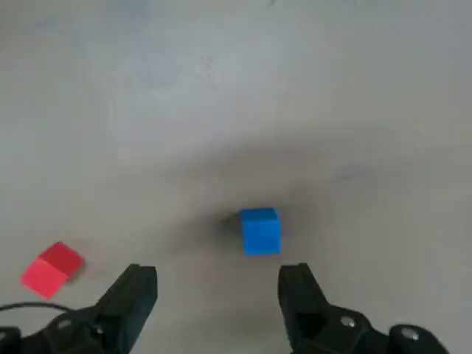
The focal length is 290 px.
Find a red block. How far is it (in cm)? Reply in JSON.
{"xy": [56, 265], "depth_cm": 27.9}
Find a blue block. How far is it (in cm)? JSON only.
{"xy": [261, 223], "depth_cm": 27.2}
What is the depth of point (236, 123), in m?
0.284
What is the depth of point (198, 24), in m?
0.261
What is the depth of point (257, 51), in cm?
26.9
